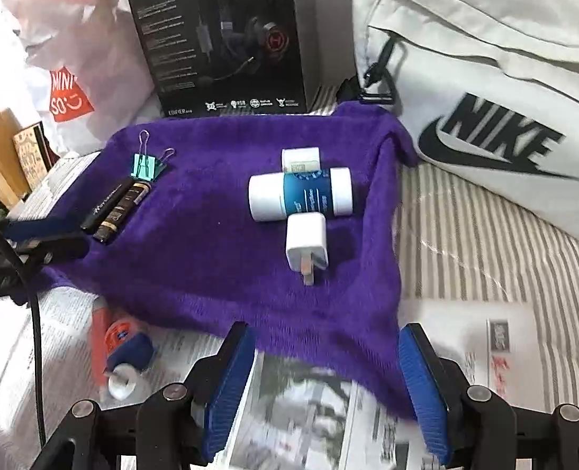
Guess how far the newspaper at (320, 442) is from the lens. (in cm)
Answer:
15.0 cm.
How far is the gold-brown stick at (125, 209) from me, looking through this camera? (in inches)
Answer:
11.5 in.
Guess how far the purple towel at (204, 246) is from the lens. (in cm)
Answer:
25.4 cm.
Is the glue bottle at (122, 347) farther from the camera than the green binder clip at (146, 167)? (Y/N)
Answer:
N.
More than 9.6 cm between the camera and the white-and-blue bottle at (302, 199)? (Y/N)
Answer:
Y.
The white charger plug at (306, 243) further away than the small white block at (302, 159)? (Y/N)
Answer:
N.
